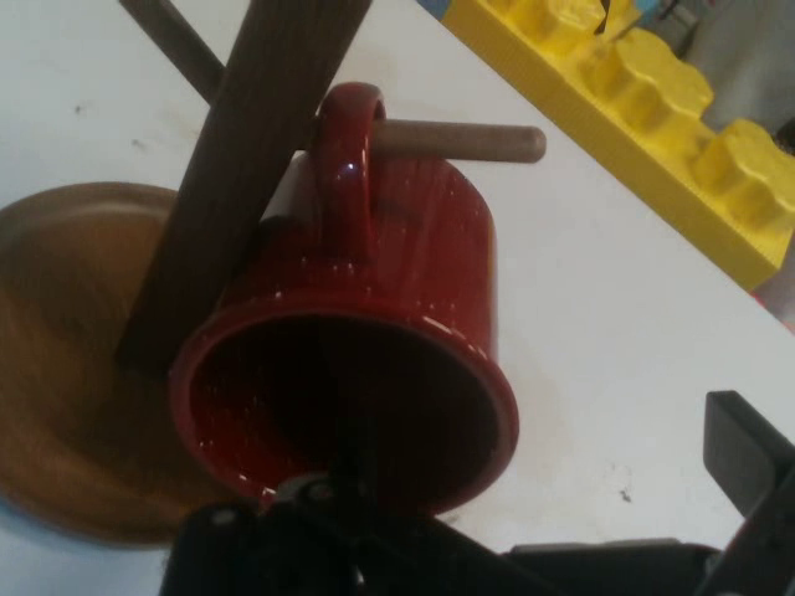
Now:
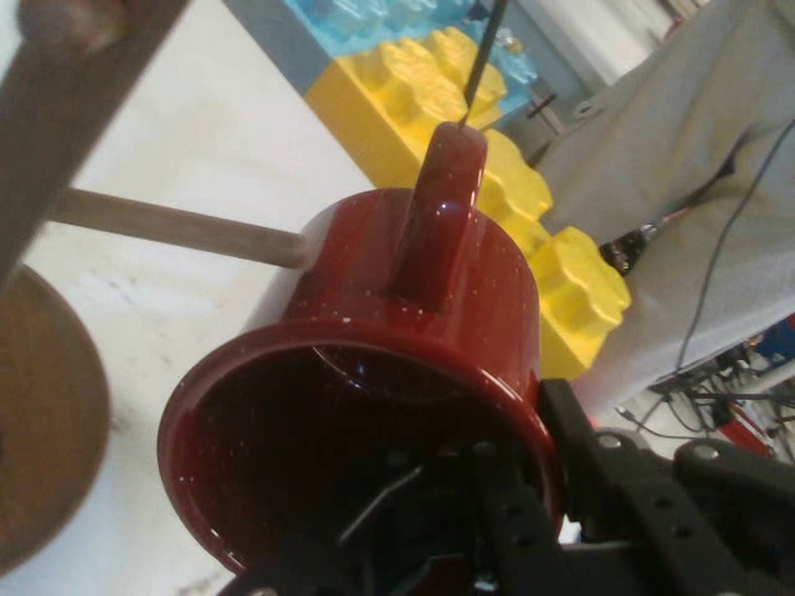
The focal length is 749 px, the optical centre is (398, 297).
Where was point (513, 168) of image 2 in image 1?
[666, 65]
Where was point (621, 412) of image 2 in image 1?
out of view
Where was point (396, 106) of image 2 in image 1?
[530, 23]
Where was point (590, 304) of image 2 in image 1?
[774, 198]
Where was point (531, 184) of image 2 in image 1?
[687, 79]
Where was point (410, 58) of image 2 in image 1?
out of view
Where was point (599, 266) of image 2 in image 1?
[776, 156]
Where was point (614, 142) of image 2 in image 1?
[775, 17]
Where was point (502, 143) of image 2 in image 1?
[648, 40]
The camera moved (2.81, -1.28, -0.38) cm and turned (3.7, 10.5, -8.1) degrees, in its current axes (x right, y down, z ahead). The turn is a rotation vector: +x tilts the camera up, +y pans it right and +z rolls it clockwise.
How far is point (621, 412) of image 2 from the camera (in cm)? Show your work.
Same point in image 1: out of view, so can't triangulate
Depth ~ 180.4 cm
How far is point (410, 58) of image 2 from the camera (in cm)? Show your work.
Same point in image 1: out of view, so can't triangulate
Depth ~ 85.3 cm
